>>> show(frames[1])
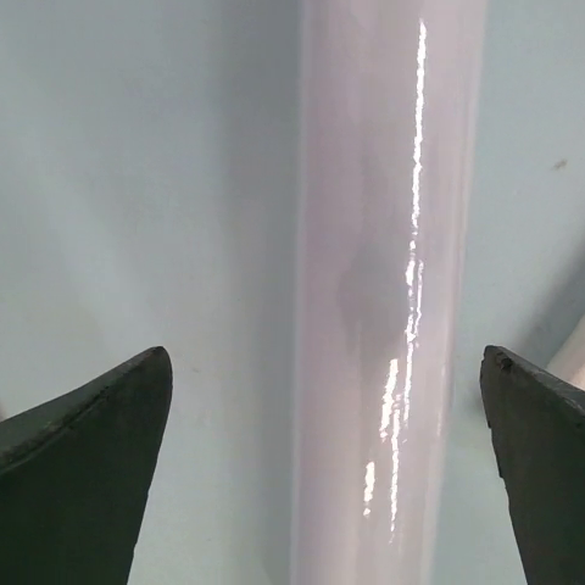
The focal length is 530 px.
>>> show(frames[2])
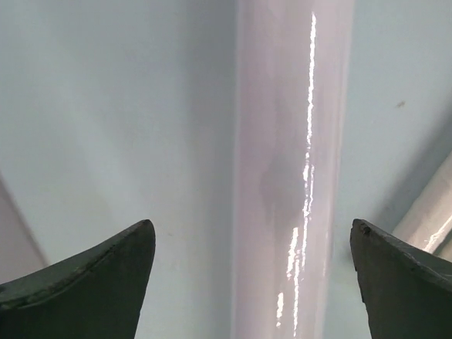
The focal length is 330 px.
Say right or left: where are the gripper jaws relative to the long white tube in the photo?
Left

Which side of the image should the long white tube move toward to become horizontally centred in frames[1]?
Left

